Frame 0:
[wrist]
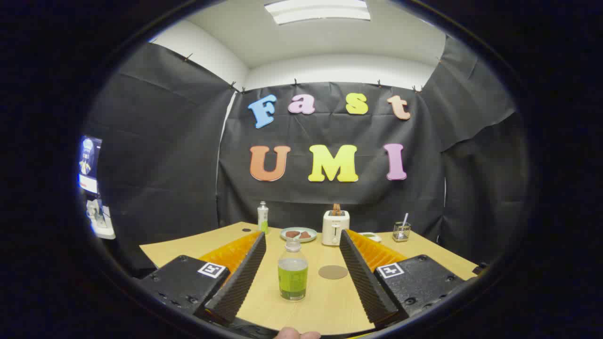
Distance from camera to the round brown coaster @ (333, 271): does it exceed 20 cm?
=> yes
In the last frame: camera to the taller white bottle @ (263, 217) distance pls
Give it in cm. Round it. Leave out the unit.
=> 74
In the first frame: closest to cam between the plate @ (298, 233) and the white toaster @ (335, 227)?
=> white toaster
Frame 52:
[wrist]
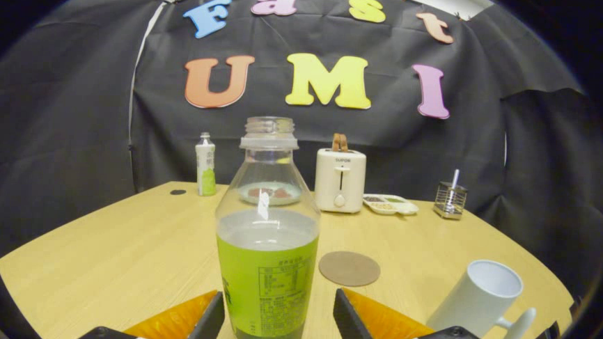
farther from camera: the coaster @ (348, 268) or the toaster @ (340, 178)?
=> toaster
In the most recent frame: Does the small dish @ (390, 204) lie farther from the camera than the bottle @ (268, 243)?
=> yes
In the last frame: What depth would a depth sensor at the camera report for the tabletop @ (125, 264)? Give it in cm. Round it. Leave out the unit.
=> 22
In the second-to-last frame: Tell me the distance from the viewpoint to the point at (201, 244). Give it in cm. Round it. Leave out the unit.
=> 45
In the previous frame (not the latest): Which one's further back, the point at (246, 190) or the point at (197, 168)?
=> point at (246, 190)
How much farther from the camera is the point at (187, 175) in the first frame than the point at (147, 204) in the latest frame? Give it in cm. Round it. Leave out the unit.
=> 25
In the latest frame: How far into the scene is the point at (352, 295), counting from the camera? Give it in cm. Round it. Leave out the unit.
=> 12
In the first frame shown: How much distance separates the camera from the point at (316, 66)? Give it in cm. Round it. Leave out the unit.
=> 120
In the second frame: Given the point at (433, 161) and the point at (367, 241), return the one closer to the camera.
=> point at (367, 241)
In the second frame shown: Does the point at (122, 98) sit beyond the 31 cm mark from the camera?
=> yes
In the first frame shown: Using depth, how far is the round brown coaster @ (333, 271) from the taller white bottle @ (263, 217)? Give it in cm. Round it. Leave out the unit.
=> 49
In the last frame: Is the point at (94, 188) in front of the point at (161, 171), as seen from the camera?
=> yes
